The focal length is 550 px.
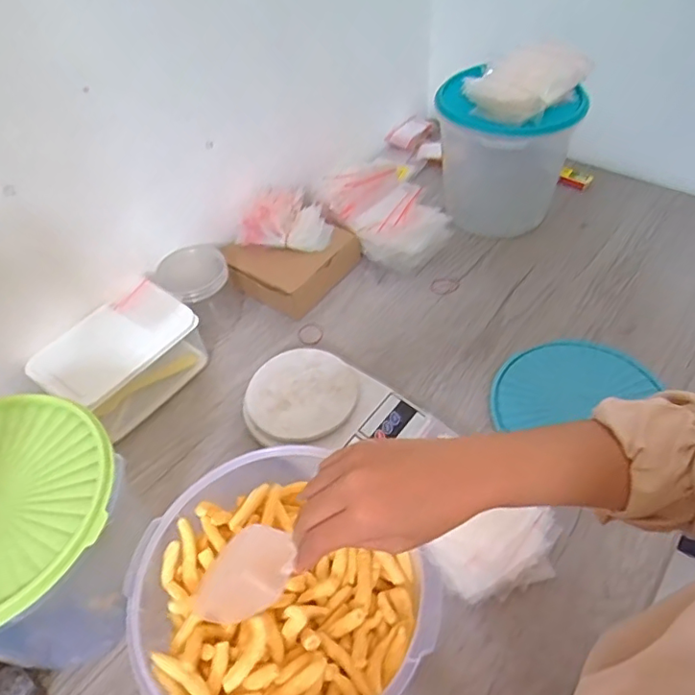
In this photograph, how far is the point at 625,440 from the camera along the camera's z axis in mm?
348

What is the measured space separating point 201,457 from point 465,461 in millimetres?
433

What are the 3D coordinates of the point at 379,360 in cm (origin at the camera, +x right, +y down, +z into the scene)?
(4.4, 1.8, 75.5)

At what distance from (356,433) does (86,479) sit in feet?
0.99

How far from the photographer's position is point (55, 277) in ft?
2.20

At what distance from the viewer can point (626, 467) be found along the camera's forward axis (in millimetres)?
346

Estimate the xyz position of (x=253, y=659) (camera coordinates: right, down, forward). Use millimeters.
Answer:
(-61, 205, 360)

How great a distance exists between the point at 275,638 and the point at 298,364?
37.4cm

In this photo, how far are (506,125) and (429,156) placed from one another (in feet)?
1.00

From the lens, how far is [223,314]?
887 mm

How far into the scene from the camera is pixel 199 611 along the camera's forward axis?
374 millimetres

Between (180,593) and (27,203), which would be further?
(27,203)

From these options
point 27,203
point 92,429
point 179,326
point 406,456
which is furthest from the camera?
point 179,326

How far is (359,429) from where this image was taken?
65.6 cm

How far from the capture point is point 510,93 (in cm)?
78.2

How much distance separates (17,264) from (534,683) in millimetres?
683

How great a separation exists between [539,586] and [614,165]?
3.043 ft

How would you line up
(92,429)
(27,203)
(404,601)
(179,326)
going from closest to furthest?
(404,601) → (92,429) → (27,203) → (179,326)

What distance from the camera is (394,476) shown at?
318mm

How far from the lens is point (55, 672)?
527 millimetres

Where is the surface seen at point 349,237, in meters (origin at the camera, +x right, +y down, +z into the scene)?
(0.004, -0.171, 0.854)

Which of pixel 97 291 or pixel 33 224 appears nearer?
pixel 33 224

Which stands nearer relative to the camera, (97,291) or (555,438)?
(555,438)
